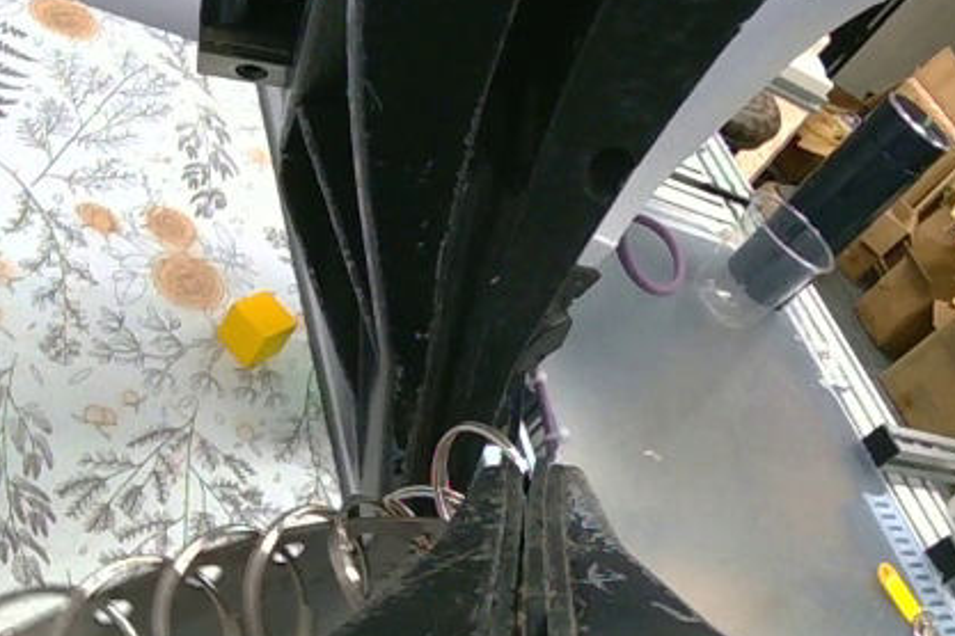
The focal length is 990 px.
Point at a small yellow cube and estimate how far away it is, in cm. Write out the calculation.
Position in the image: (253, 328)
Opposite edges: (227, 353), (283, 302)
Apparent size = √((283 - 227)² + (353 - 302)²) = 76 px
True size ≈ 3.8 cm
Distance = focal length · true size / apparent size = 990 · 3.8 / 76 = 49.5 cm
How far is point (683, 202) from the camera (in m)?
0.955
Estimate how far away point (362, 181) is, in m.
0.138
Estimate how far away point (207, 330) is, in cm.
50.3
